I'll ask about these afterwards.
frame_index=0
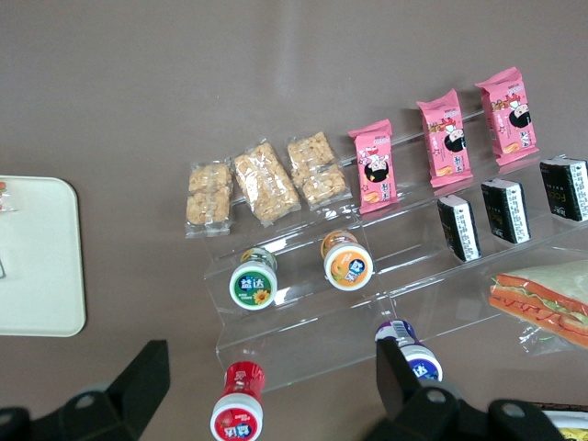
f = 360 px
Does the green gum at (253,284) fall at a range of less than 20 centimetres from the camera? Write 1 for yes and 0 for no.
0
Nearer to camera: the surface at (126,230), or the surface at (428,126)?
the surface at (428,126)
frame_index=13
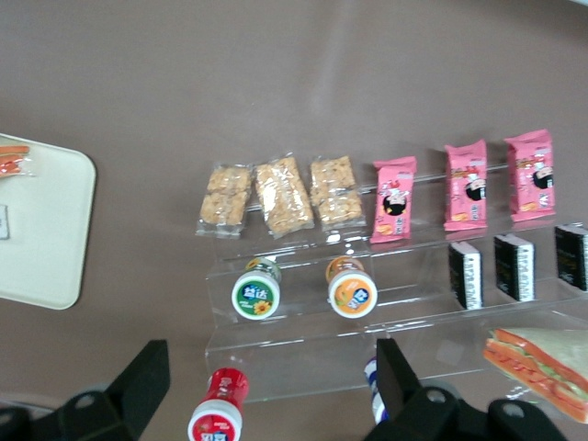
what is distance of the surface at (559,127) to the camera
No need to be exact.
54 centimetres
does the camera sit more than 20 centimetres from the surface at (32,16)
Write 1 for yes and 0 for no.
1
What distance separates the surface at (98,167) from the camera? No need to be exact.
56 centimetres
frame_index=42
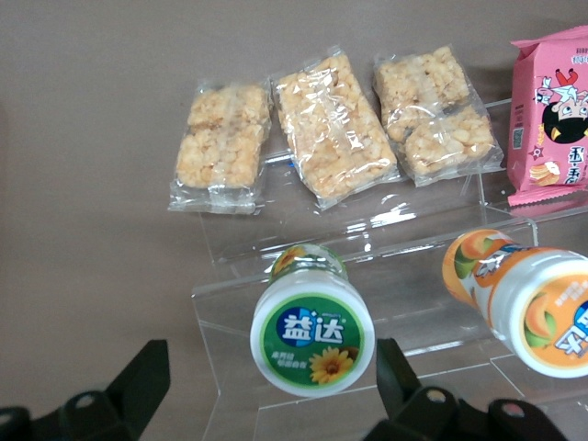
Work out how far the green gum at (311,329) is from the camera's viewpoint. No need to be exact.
15 centimetres
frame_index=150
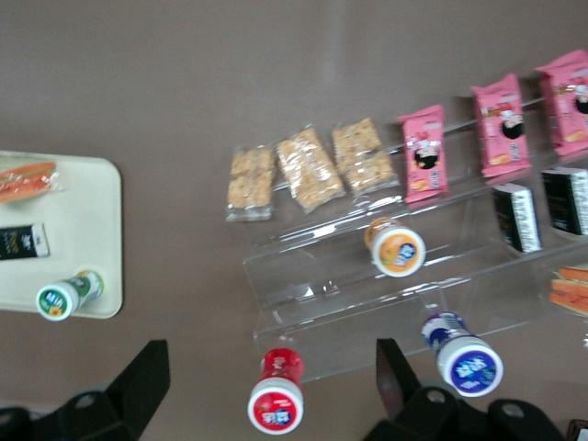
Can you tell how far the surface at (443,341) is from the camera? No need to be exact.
37 centimetres
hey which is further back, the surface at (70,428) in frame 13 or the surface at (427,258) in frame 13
the surface at (427,258) in frame 13
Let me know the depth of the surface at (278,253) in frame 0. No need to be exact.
57 centimetres
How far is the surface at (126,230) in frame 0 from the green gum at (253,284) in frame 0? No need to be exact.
28 centimetres
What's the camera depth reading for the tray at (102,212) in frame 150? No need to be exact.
57 centimetres
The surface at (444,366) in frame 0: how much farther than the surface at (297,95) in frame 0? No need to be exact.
8 centimetres
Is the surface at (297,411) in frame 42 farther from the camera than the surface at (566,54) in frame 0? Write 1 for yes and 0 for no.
0
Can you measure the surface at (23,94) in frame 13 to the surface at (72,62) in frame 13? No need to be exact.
9 centimetres
